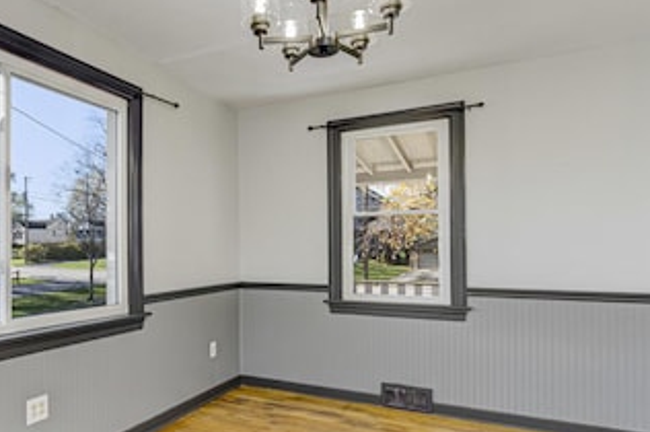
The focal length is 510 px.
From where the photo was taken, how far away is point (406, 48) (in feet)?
11.8

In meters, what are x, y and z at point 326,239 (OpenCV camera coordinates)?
(-0.04, 0.21, 4.42)

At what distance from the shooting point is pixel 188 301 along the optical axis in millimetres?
3771

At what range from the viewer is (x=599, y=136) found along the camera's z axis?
389 cm

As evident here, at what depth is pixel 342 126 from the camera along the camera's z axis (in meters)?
4.39

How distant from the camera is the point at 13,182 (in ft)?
7.65

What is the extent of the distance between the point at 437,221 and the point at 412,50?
50.8 inches

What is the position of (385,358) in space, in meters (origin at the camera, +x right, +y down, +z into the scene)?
(0.42, 1.13, 4.16)

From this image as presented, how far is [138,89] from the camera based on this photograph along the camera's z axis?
3264 mm

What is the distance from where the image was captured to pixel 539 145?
13.1ft

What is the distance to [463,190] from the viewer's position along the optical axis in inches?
161

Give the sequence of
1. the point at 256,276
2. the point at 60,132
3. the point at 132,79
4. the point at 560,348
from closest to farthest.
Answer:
the point at 60,132
the point at 132,79
the point at 560,348
the point at 256,276

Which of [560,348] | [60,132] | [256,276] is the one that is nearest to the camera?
[60,132]

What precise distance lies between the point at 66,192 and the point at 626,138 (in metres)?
3.55

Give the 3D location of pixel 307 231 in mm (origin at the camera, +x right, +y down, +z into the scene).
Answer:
(-198, 141, 4490)

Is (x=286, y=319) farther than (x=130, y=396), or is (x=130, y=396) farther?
(x=286, y=319)

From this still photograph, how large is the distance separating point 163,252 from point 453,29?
2.33 meters

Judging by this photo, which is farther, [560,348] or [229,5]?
[560,348]

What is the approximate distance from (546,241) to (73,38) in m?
3.36

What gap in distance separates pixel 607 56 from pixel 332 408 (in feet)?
10.1

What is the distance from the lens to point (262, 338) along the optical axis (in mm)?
4501

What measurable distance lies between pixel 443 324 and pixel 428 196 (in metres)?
0.98

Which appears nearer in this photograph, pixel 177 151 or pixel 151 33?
pixel 151 33
